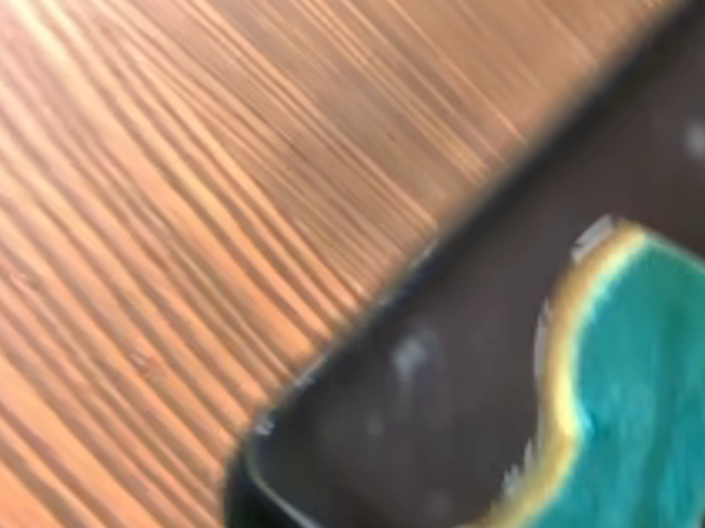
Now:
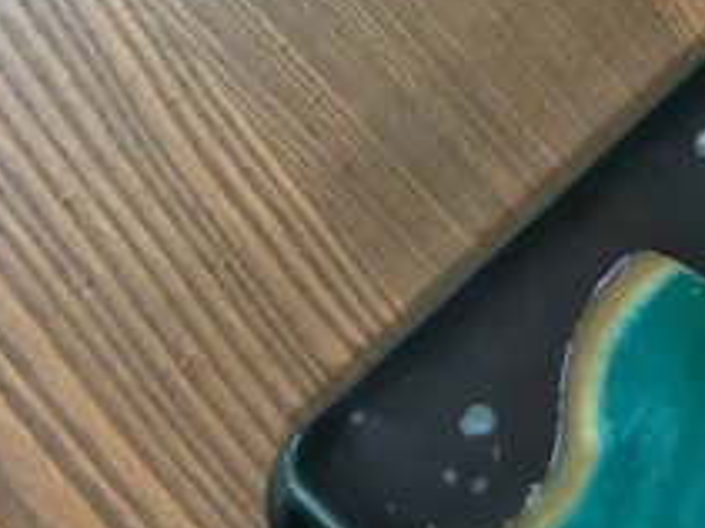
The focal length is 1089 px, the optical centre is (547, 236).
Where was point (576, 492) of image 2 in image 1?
[556, 479]
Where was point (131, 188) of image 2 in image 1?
[70, 184]
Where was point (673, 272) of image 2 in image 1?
[643, 244]
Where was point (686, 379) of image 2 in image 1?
[665, 353]
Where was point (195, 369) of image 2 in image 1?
[149, 367]
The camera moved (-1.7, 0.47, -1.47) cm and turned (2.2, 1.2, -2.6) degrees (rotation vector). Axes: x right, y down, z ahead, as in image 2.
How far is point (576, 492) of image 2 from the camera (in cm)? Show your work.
Same point in image 1: (556, 479)
Lens distortion: small
With the camera's turn undone = (556, 479) rotated by (-2.2, -1.2, 2.6) degrees = (521, 523)
Disparity in x = 521 - 576 = -55 px
Pixels from centre = 521 - 547 = -26 px
Depth = (focal length * move right - pixels from centre * move ahead) / disparity = (1089 * (-1.7) - (-26) * (-1.47)) / (-55) = (-1851.3 - 38.22) / (-55) = -1889.52 / (-55) = 34.4 cm
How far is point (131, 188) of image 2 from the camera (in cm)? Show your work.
Same point in image 1: (70, 184)
Lens distortion: small
With the camera's turn undone = (70, 184) rotated by (-2.2, -1.2, 2.6) degrees = (45, 203)
Disparity in x = 45 - 131 = -86 px
Pixels from centre = 45 - 547 = -502 px
Depth = (focal length * move right - pixels from centre * move ahead) / disparity = (1089 * (-1.7) - (-502) * (-1.47)) / (-86) = (-1851.3 - 737.94) / (-86) = -2589.24 / (-86) = 30.1 cm
